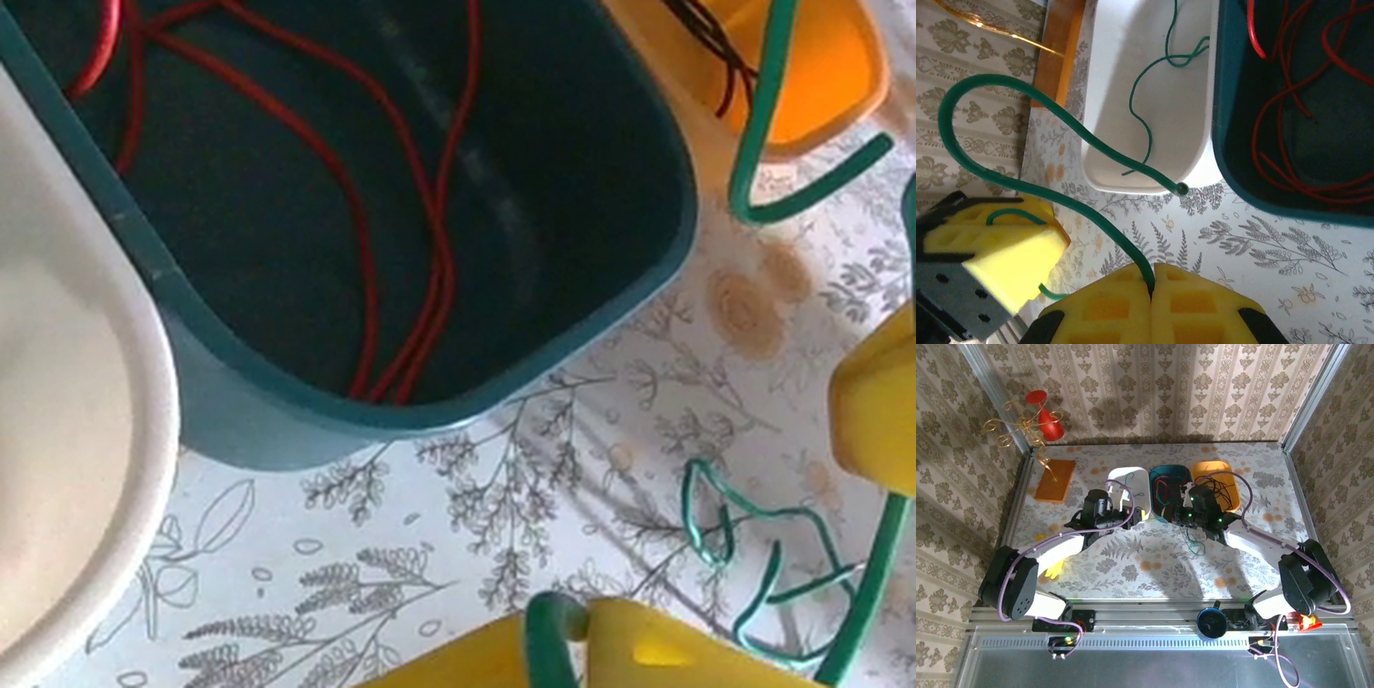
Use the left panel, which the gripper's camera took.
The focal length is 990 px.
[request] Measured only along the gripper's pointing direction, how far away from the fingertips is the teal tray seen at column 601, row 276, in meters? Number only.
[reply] 0.183
